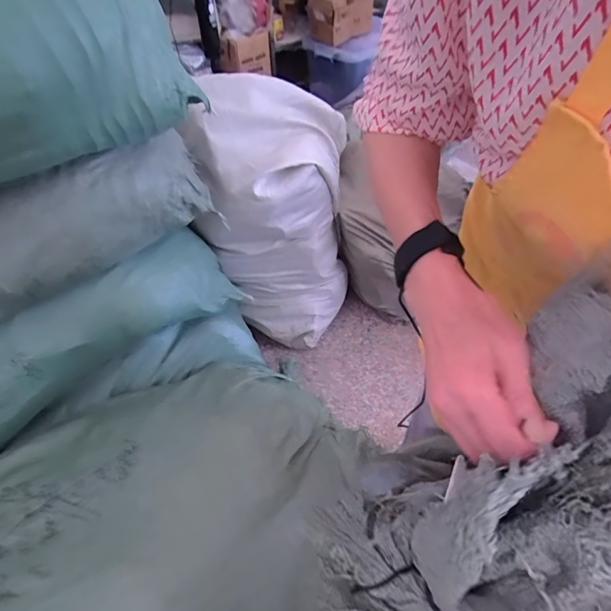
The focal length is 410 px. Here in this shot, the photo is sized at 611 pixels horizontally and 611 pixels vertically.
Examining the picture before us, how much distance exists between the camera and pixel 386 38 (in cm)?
33.9

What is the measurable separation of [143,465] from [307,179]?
2.346 feet

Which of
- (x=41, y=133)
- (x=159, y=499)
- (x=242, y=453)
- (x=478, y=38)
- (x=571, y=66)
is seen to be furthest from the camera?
(x=242, y=453)

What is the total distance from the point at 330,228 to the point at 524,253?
904 mm

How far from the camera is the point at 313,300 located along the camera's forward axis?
4.318 ft

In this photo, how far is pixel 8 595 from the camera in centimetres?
61.3

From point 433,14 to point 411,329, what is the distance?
1.29 meters

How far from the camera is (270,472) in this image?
32.03 inches

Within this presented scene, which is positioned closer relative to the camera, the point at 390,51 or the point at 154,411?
the point at 390,51

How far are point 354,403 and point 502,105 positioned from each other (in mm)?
1096

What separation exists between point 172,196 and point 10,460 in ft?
2.00

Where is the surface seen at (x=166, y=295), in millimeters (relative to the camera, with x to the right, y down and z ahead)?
(-331, -25, 973)

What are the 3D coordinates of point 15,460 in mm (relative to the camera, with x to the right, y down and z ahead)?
(-566, 303, 799)

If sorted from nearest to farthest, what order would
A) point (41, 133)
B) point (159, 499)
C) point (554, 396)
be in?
point (554, 396), point (41, 133), point (159, 499)

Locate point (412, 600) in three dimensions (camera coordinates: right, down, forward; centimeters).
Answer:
(7.7, 21.3, 29.5)

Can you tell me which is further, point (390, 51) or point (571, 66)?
point (390, 51)

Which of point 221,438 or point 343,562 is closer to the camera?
point 343,562

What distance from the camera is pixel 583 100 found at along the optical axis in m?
0.21

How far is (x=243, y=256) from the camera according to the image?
119.8cm

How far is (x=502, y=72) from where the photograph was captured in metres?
0.25

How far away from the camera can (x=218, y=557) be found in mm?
692

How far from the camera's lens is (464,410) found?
0.882 feet

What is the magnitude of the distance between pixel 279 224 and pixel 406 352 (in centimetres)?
67.1
